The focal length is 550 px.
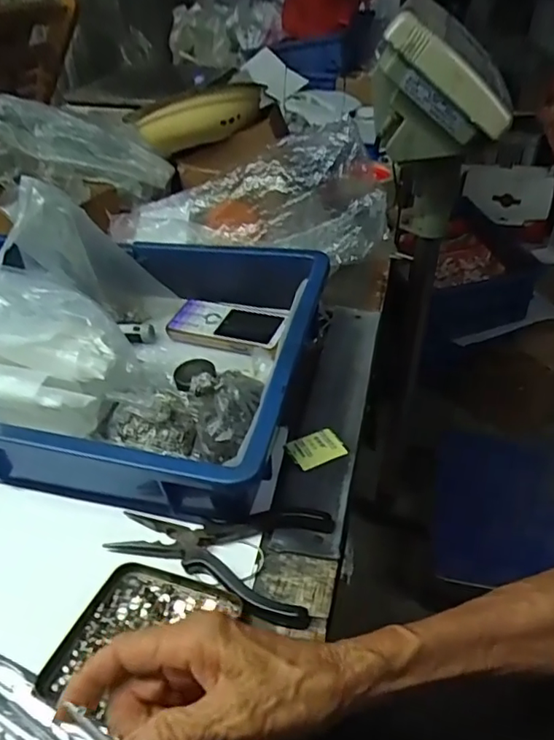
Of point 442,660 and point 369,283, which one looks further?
point 369,283

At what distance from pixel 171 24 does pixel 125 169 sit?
1.344 m

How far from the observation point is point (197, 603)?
358 mm

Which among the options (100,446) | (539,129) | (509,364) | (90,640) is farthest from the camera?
(539,129)

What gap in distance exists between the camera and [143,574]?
14.90 inches

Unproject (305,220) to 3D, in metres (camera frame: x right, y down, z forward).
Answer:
(0.036, -0.174, 0.677)

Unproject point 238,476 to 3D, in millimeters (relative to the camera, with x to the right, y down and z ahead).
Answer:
(-25, 71, 359)

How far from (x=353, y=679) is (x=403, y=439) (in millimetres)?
1198

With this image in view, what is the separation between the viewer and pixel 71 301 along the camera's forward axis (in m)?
0.467

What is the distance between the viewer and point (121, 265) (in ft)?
1.923

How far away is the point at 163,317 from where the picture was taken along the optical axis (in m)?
0.633

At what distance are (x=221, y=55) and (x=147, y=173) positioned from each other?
1.062 meters

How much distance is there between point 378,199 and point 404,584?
30.91 inches

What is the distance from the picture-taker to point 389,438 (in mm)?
1403

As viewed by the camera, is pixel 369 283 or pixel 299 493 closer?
pixel 299 493

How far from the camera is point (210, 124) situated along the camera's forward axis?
0.880m

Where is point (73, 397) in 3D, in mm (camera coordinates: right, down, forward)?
(-161, 24, 452)

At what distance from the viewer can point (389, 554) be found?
43.92 inches

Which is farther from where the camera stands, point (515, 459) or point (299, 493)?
point (515, 459)

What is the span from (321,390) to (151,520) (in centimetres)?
21.1

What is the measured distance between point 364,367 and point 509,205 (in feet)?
6.915

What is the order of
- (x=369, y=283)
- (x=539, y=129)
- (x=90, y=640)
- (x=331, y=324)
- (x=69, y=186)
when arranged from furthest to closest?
1. (x=539, y=129)
2. (x=69, y=186)
3. (x=369, y=283)
4. (x=331, y=324)
5. (x=90, y=640)

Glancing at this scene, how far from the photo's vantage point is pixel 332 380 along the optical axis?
55.8 centimetres
